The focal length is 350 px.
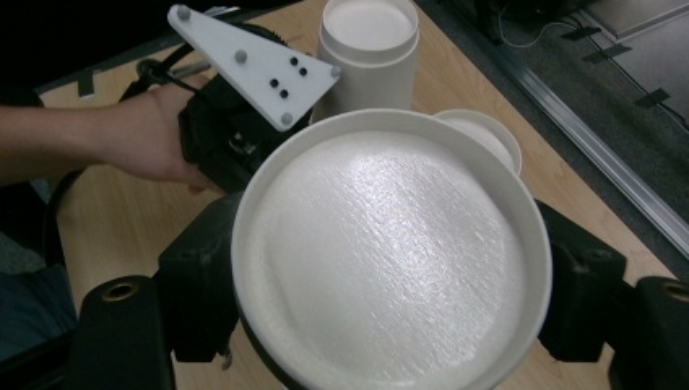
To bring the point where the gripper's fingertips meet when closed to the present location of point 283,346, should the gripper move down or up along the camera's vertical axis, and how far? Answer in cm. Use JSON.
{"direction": "down", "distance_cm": 2.3}

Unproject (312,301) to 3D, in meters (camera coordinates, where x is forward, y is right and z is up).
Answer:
(0.072, -0.006, -0.022)

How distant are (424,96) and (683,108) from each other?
4.702 feet

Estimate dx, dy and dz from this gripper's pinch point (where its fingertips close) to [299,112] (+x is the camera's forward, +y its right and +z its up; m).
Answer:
(0.073, -0.032, 0.049)

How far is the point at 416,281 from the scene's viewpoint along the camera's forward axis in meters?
0.074

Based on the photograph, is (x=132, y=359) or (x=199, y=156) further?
(x=199, y=156)

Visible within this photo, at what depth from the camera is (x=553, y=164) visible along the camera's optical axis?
0.458 meters

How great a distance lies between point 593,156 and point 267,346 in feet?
4.809

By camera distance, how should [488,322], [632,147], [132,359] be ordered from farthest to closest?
[632,147]
[488,322]
[132,359]

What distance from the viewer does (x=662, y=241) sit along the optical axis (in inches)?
42.93

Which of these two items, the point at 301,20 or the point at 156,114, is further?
the point at 301,20

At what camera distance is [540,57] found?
1422mm

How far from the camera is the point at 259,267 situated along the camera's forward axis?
76 mm

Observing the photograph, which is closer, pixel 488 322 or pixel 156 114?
pixel 488 322

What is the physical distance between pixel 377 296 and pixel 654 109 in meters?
1.737

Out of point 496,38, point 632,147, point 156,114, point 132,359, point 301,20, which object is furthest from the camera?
point 496,38

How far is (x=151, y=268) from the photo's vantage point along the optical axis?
0.392m

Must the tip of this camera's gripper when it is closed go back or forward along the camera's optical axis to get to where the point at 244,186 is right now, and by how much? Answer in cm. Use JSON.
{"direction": "forward", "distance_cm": 11.4}

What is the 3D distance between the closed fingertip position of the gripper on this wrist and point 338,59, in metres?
0.136

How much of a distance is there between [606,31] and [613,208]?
85.5 centimetres

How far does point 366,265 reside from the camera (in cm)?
7.5

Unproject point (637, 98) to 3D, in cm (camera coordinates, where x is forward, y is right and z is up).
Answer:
(134.1, 112.6, 36.9)

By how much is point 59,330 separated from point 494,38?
1631 millimetres

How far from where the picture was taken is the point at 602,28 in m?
1.501

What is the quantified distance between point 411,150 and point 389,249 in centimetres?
2.6

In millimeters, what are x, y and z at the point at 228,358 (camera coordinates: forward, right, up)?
(354, -116, -165)

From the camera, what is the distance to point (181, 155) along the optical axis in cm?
24.1
